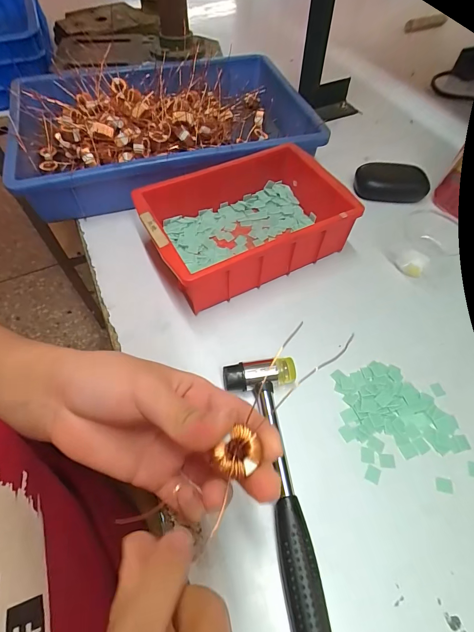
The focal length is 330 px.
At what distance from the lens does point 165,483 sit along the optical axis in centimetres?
18.8

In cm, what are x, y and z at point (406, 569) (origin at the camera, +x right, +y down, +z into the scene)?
(11.3, 16.9, 21.8)

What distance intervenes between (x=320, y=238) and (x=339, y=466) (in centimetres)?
20.4

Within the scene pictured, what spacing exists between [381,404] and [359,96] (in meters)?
0.509

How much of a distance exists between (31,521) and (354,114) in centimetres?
63.5

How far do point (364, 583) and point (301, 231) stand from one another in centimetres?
26.9

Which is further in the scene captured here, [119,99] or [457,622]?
[119,99]

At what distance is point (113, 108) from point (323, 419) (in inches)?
17.68

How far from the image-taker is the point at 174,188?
0.338 meters

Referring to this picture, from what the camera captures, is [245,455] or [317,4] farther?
[317,4]

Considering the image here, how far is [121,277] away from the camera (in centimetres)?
34.9

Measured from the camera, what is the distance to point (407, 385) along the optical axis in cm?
28.4

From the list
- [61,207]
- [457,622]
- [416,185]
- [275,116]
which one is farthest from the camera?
[275,116]

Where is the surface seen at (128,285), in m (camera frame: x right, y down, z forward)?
(-0.113, -0.032, 0.340)

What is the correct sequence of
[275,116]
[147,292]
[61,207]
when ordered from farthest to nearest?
[275,116], [61,207], [147,292]

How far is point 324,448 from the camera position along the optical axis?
258mm

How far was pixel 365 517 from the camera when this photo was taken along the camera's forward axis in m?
0.236

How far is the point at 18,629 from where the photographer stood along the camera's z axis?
0.139 metres

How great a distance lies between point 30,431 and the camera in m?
0.188

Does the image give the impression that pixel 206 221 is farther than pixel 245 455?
Yes

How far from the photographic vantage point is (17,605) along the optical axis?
0.142 m

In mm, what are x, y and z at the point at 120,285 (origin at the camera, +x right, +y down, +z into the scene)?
(-122, -32, 341)
